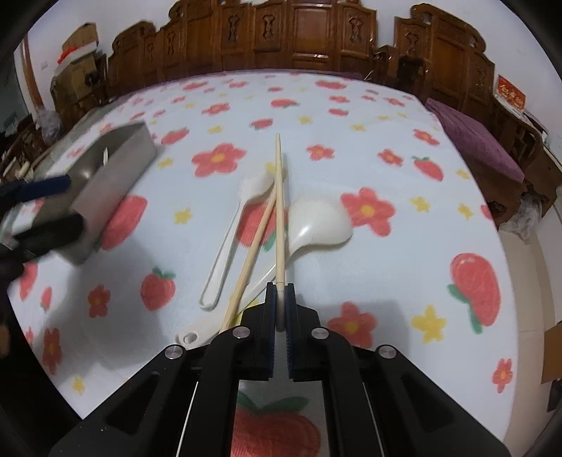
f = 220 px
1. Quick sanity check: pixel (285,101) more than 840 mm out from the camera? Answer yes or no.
No.
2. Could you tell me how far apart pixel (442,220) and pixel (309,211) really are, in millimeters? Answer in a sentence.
Going straight from pixel (442,220) to pixel (309,211) covers 149 mm.
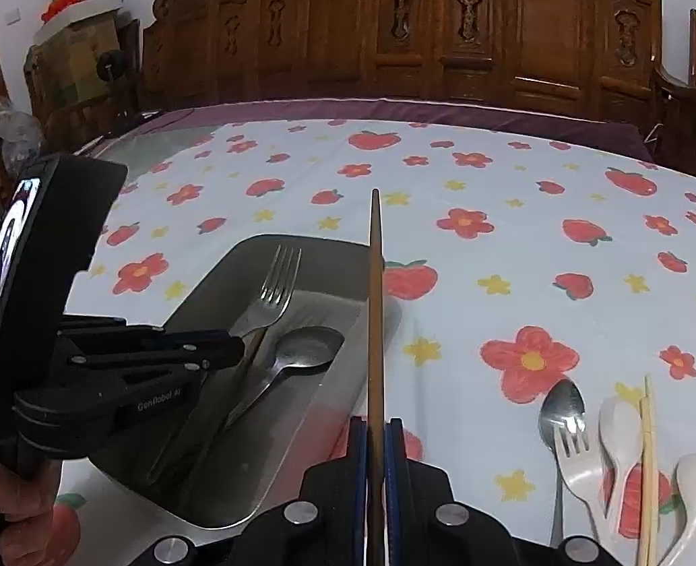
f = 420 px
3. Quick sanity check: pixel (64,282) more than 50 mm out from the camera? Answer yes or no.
Yes.
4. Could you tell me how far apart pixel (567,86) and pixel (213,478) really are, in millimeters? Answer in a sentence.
Going straight from pixel (567,86) to pixel (213,478) covers 1280 mm.
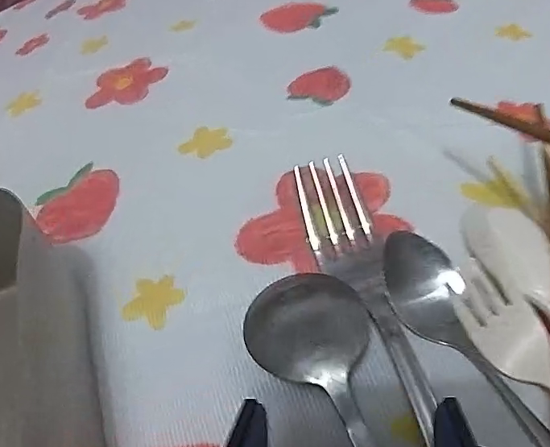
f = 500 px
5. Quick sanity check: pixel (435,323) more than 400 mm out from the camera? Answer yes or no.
No.
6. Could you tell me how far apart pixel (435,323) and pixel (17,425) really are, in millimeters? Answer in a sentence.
Going straight from pixel (435,323) to pixel (17,425) covers 162 mm.
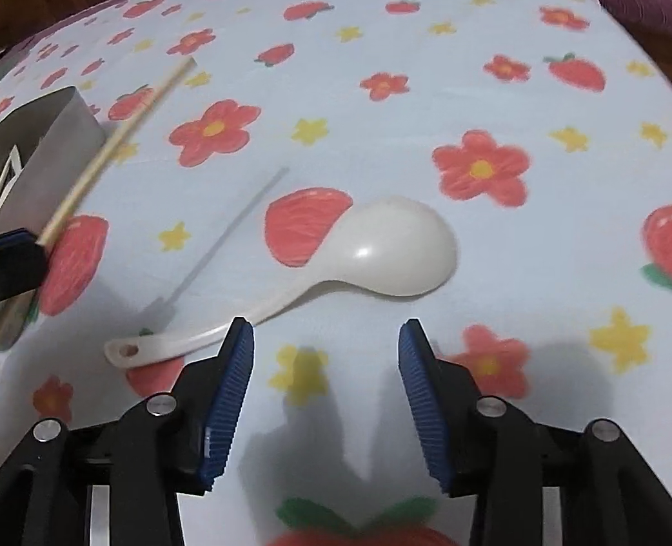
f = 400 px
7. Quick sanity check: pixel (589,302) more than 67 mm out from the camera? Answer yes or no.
Yes.
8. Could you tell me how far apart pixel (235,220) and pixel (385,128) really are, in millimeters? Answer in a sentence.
Going straight from pixel (235,220) to pixel (385,128) covers 105 mm.
